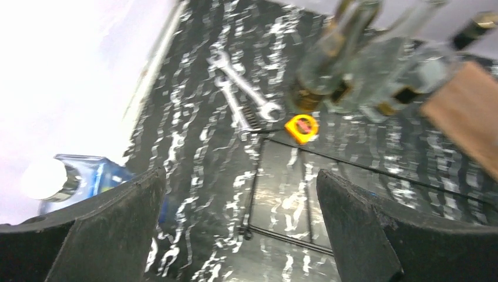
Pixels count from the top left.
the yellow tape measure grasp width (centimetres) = 6.1
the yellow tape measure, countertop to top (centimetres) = 2.2
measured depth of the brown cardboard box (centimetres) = 60.5
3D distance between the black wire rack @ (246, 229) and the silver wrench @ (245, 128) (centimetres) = 21.0
